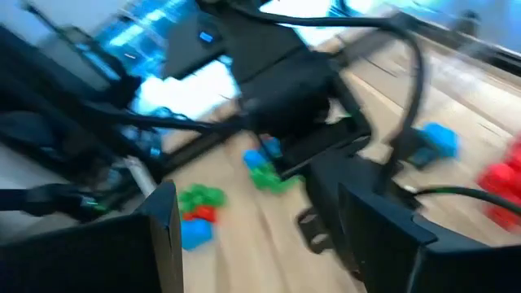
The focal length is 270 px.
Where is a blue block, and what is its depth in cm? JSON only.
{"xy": [196, 228], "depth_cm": 49.8}
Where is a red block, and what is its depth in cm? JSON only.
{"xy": [205, 212], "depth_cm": 52.0}
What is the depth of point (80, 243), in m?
0.049
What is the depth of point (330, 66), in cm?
19.3
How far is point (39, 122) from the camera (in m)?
1.731
